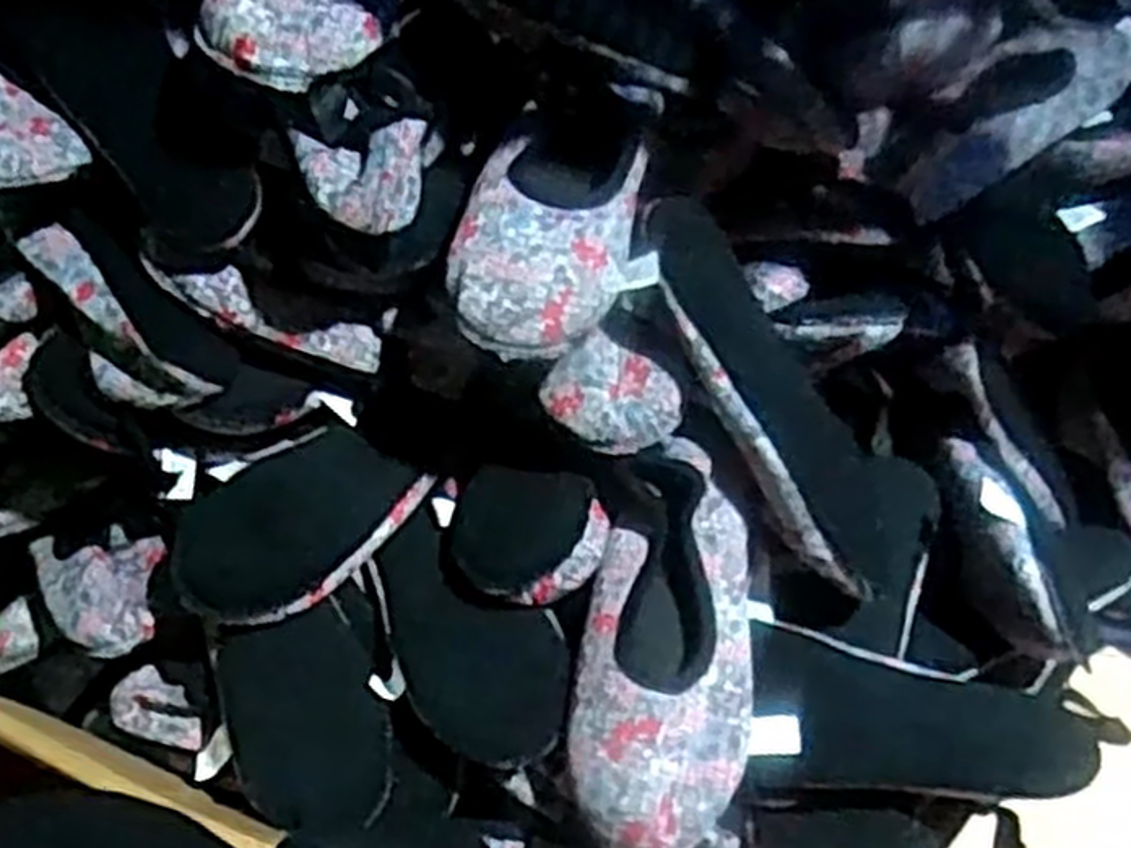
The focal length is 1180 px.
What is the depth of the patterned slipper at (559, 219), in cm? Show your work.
Opposite edges: (540, 106), (539, 360)
Actual size across the line of sight ≈ 15.1 cm
Size in pixels = √((540 - 539)² + (360 - 106)²) = 254 px
Distance from the camera = focal length · actual size / size in pixels = 1180 · 15.1 / 254 = 70.1 cm
